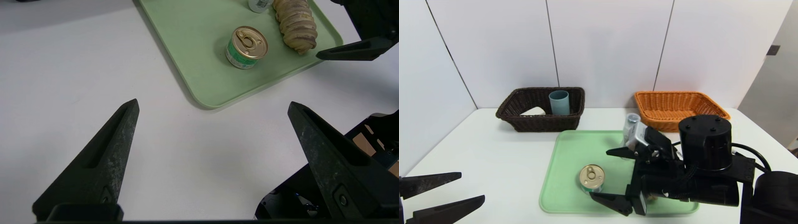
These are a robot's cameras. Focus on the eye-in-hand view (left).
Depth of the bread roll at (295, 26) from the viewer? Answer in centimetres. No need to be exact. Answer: Around 37 cm.
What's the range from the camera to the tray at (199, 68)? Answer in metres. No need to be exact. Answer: Approximately 0.33 m.
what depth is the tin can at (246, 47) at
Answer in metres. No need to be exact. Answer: I'd estimate 0.32 m.
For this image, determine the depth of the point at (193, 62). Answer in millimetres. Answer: Depth: 330 mm.
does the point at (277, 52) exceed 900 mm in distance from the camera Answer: No
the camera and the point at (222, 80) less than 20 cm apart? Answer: No
